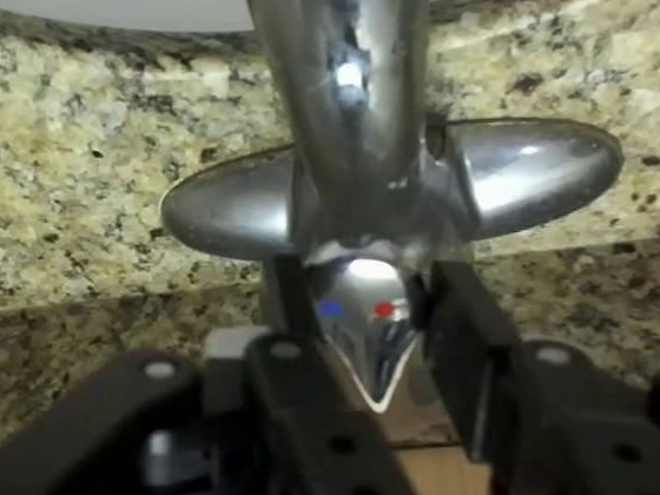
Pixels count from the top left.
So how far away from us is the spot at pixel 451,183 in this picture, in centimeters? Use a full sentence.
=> From the viewpoint of this photo, the spot at pixel 451,183 is 27.5 centimeters away.
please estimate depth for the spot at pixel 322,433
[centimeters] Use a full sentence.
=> The spot at pixel 322,433 lies at roughly 10.1 centimeters from the camera.
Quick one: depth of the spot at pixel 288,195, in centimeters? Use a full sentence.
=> The camera's distance to the spot at pixel 288,195 comes out to 29.4 centimeters.
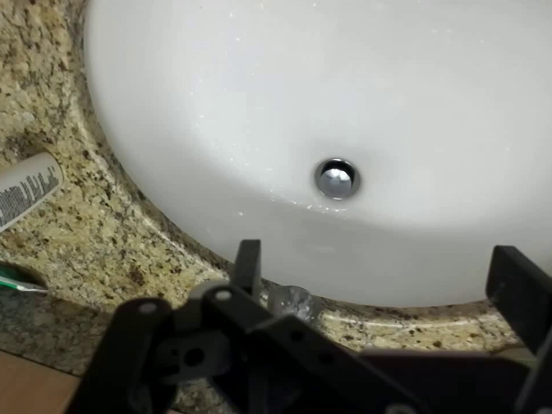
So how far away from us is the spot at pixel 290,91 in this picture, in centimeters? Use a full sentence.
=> From the viewpoint of this photo, the spot at pixel 290,91 is 29.1 centimeters away.
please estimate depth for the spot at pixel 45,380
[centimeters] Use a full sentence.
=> The spot at pixel 45,380 lies at roughly 43.0 centimeters from the camera.
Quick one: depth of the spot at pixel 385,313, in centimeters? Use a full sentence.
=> The camera's distance to the spot at pixel 385,313 comes out to 38.2 centimeters.
